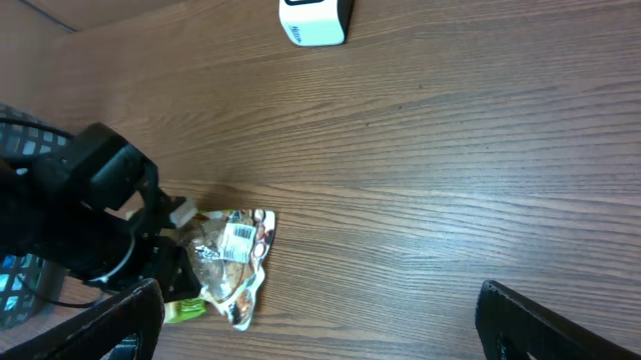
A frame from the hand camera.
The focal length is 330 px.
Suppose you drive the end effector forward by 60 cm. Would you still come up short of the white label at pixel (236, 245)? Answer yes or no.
no
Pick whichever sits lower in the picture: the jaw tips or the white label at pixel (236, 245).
the jaw tips
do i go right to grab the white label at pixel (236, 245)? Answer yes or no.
no
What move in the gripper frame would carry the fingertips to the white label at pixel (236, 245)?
left 11.3 cm / down 19.9 cm / forward 29.6 cm
